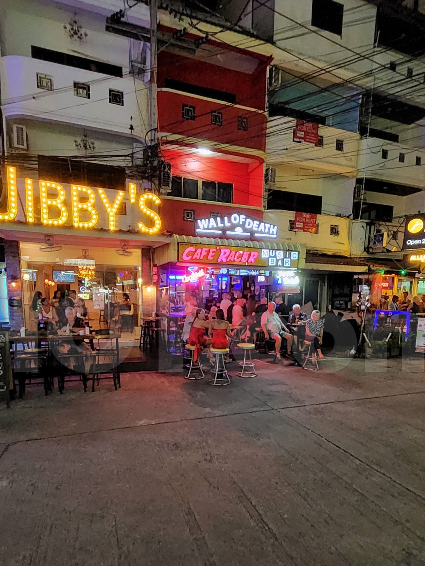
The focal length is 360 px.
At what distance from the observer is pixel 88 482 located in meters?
3.94

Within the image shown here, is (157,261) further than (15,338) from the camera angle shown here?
Yes

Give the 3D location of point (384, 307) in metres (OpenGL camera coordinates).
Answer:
(9.02, -1.42, -18.77)

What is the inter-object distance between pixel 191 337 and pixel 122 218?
514 centimetres

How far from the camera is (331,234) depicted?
19.7 metres

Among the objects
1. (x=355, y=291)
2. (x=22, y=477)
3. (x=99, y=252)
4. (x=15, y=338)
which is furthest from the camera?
(x=355, y=291)

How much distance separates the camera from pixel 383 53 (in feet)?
67.7

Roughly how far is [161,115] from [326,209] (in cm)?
974

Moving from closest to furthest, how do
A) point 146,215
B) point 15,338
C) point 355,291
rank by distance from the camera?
point 15,338
point 146,215
point 355,291

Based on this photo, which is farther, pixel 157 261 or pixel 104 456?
pixel 157 261

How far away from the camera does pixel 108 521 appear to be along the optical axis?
10.5ft

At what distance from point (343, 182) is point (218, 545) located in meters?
20.4

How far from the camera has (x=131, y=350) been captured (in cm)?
1244

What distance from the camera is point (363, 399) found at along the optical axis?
7.21 m

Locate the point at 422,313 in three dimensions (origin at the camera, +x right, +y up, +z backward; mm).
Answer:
(8373, -1309, -14208)

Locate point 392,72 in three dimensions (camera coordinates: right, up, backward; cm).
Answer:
(960, 1100, -2086)

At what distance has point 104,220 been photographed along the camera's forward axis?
450 inches

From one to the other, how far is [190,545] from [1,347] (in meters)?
5.47

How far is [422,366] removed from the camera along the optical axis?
34.8 ft

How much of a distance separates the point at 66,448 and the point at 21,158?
12039 millimetres

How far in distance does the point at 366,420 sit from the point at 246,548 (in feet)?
12.9

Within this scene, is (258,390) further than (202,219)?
No

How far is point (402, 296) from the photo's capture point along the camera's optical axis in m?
21.0
